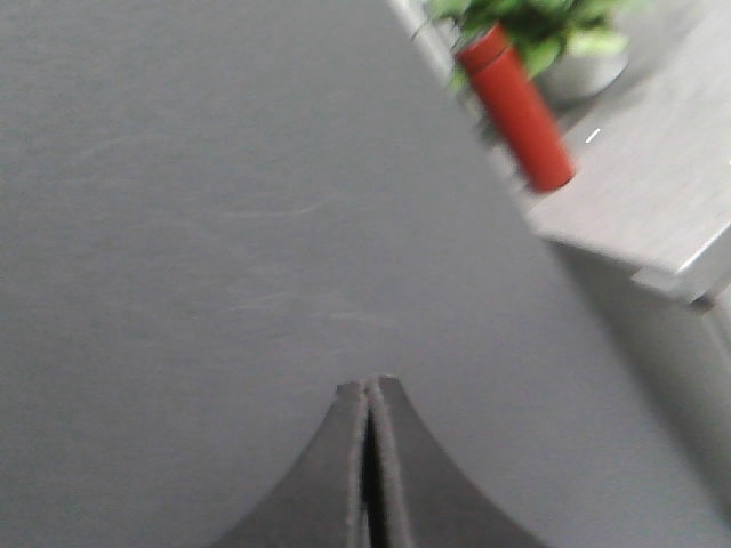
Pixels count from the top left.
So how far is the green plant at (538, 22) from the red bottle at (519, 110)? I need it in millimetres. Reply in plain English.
From the green plant at (538, 22) to the red bottle at (519, 110) it is 178 millimetres.
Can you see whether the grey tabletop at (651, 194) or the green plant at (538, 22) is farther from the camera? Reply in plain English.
Given the grey tabletop at (651, 194) and the green plant at (538, 22), the farther one from the lens is the green plant.
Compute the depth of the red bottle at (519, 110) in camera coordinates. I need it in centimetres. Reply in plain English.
The depth of the red bottle at (519, 110) is 67.7 centimetres.
